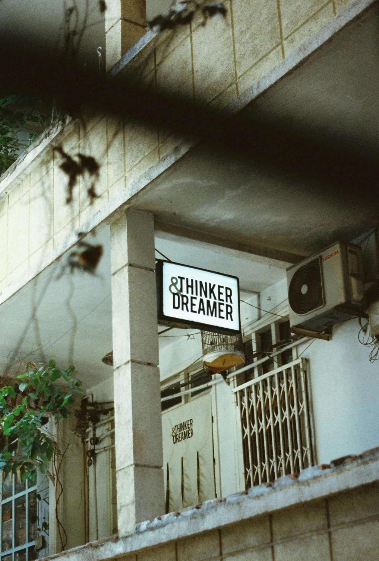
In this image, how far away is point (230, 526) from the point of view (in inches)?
181

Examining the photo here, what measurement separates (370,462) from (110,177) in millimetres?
3679

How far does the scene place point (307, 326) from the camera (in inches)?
278

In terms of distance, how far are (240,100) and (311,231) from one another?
6.33 feet

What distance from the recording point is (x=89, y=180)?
7.12 meters

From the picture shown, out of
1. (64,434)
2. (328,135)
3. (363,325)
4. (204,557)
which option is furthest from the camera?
(64,434)

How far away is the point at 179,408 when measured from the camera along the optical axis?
9.23 m

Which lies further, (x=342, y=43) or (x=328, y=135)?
(x=328, y=135)

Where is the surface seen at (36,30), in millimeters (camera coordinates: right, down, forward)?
(-1675, -2724, 9401)

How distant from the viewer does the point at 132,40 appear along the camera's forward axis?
23.2 feet

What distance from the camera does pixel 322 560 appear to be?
402 cm

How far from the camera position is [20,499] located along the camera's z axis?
34.5ft

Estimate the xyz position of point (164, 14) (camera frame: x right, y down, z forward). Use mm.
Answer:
(-188, -1974, 6390)

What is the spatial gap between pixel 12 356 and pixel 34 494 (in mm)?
1919

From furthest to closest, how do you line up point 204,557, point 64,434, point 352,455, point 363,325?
point 64,434 > point 363,325 > point 204,557 > point 352,455

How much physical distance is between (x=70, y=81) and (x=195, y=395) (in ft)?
11.5

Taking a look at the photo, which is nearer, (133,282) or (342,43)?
(342,43)

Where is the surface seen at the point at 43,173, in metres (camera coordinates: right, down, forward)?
(-1.35, -0.99, 7.91)

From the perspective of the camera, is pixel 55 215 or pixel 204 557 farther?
pixel 55 215

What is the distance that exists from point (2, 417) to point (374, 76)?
4837 mm

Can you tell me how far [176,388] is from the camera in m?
9.42

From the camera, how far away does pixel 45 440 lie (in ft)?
28.1

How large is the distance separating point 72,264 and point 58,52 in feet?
7.32
